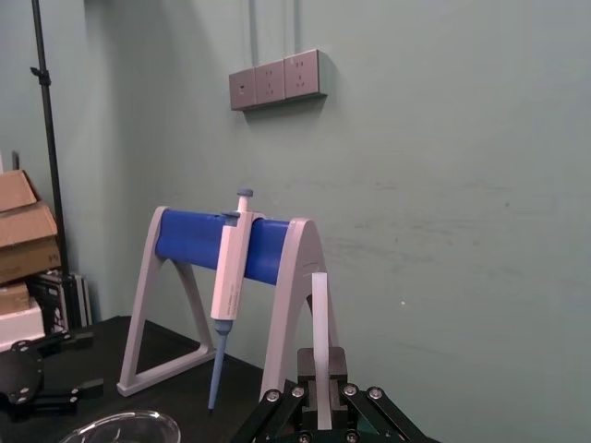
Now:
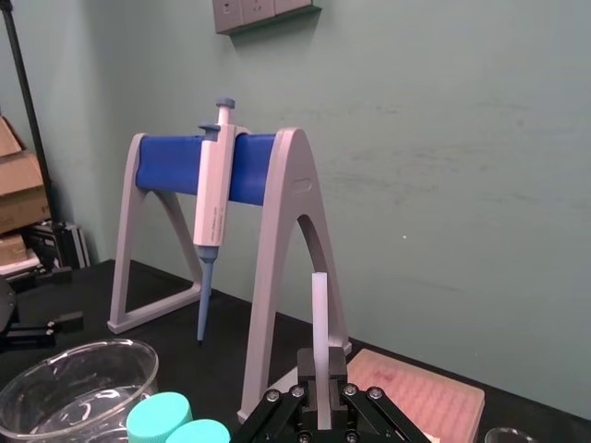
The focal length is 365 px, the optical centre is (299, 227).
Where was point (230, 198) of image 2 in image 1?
[245, 276]
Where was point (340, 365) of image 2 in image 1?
on the gripper
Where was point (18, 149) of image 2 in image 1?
[34, 201]
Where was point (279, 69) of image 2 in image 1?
[287, 143]
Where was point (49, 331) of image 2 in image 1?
[73, 399]
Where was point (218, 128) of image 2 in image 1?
[238, 215]
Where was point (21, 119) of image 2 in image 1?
[42, 174]
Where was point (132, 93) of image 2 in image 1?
[148, 155]
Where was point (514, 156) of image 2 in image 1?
[502, 233]
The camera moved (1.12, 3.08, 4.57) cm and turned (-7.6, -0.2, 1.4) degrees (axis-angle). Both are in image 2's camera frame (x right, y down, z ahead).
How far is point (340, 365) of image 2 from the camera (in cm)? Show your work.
Match in image 1: it moves with the camera, so can't triangulate
Depth ≈ 15.1 cm
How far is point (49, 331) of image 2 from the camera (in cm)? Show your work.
Match in image 1: (73, 399)
Lens distortion: small
With the camera's turn undone = (73, 399) rotated by (7.6, 0.2, -1.4) degrees = (90, 348)
Disparity in x = 90 - 49 = 41 px
Pixels from centre = 90 - 299 = -209 px
Depth = (focal length × move right - pixels from centre × move ahead) / disparity = (365 × 1.12 - (-209) × 4.57) / 41 = (408.8 - (-955.13)) / 41 = 1363.93 / 41 = 33.3 cm
